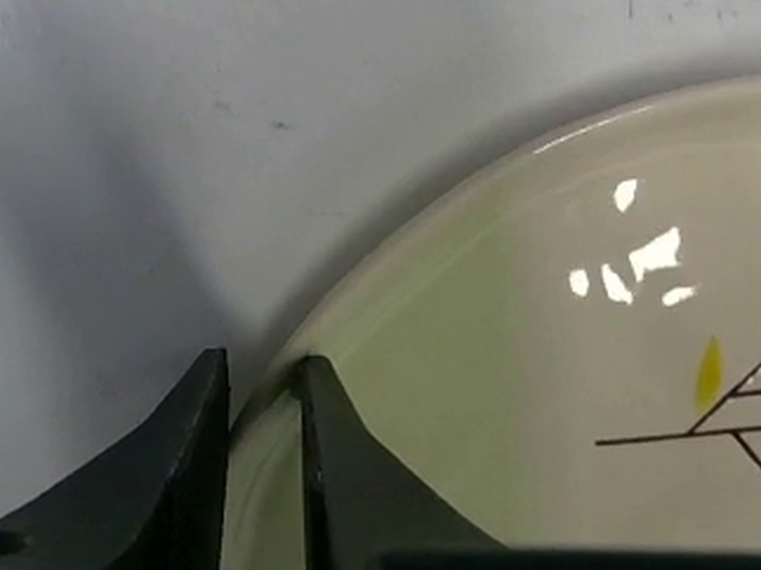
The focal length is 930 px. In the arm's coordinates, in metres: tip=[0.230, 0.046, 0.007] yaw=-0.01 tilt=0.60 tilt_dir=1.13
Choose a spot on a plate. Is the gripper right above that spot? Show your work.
Plate: at (738, 314)
Going straight down, the gripper lands at: (266, 369)
Offset right in the image ≈ 0.082 m
Offset up in the image ≈ 0.005 m
Image right, in the arm's axes = (cos(yaw), sin(yaw)) = (cos(-0.01), sin(-0.01)) = (1.000, -0.010)
Image up, in the arm's axes = (-sin(yaw), cos(yaw)) = (0.010, 1.000)
Move = offset right × image right + offset up × image up = 0.082 × (1.000, -0.010) + 0.005 × (0.010, 1.000) = (0.082, 0.004) m
New position = tip + move = (0.230, 0.046) + (0.082, 0.004) = (0.312, 0.050) m
Distance to move = √(0.082² + 0.004²) = 0.082 m
Lined up (within 0.02 m)? 0.082 ≥ 0.02, so no
